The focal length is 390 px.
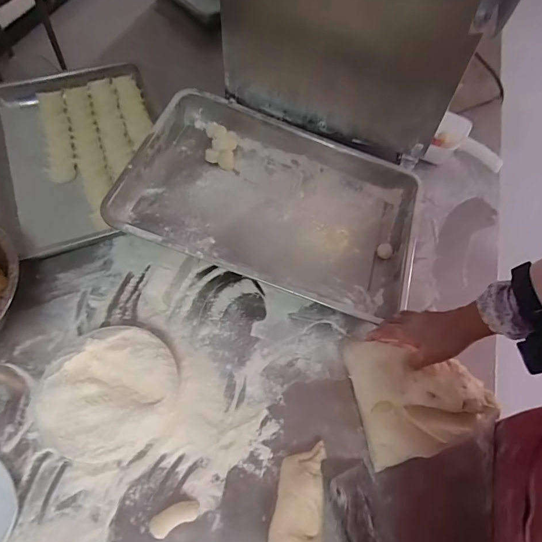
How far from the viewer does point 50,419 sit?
0.470m

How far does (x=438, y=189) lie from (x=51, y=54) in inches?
89.44

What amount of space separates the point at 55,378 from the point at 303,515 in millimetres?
341

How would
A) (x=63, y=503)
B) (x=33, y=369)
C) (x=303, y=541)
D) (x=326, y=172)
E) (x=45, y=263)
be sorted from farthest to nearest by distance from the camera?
(x=326, y=172) → (x=45, y=263) → (x=33, y=369) → (x=63, y=503) → (x=303, y=541)

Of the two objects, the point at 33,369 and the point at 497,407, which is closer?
the point at 497,407

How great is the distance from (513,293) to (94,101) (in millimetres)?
911

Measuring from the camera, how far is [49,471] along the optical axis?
0.497 meters

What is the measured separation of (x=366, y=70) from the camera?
107.0cm

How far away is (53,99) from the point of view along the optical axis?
895 millimetres

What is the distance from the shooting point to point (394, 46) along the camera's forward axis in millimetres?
965

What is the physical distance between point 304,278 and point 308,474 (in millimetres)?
313

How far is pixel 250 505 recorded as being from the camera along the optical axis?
484 mm

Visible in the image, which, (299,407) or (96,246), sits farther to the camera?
(96,246)

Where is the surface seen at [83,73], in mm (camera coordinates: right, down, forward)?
(-447, -468, 943)

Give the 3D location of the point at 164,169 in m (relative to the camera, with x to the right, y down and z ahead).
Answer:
(-0.193, -0.182, 0.712)

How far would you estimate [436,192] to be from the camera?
2.669 feet

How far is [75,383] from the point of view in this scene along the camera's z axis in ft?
1.558

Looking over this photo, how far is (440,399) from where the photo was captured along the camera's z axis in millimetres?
483

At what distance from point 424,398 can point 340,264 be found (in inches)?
10.86

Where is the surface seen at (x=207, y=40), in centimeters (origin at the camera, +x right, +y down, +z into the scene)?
(-17.9, -64.4, 111.4)

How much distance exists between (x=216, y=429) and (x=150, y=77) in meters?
0.800

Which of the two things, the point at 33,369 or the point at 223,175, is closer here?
the point at 33,369

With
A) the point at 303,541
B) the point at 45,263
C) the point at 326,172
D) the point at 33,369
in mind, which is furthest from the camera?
the point at 326,172
